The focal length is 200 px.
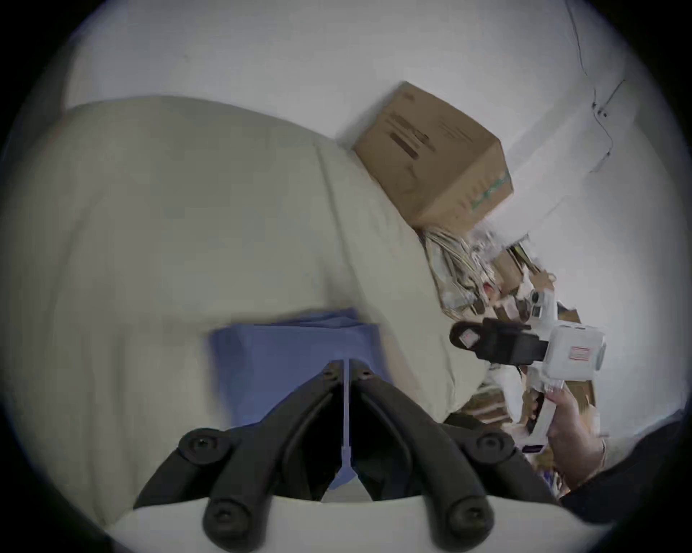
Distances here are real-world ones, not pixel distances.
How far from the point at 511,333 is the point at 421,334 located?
22.4 cm

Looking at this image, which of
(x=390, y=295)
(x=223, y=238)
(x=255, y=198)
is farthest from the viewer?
(x=390, y=295)

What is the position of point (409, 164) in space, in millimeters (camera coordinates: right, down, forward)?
(264, -469, 742)

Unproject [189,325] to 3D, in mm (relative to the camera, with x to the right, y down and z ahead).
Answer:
(-168, 51, 174)

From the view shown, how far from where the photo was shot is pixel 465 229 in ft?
3.195

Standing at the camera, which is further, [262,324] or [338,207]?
[338,207]

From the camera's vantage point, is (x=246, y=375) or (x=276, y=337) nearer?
(x=246, y=375)

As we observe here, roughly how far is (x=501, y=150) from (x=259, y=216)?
0.820 meters

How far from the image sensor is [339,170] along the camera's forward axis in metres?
0.664

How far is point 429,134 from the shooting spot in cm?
66.0

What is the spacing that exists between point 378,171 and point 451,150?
359 mm

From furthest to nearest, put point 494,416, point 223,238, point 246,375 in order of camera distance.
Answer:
1. point 494,416
2. point 223,238
3. point 246,375

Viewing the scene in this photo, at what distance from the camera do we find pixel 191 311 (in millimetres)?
182

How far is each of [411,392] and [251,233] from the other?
0.367 m

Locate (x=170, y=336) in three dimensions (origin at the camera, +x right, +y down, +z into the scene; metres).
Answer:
(-0.182, 0.061, 0.155)

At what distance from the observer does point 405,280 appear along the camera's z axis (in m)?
0.489

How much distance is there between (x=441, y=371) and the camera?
0.378 m

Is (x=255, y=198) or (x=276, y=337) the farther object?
(x=255, y=198)

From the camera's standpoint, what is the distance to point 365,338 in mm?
298

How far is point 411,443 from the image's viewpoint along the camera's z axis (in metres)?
0.046

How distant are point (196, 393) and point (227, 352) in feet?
0.186

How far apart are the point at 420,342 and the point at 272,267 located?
31.5 cm

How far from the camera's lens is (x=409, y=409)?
63 mm
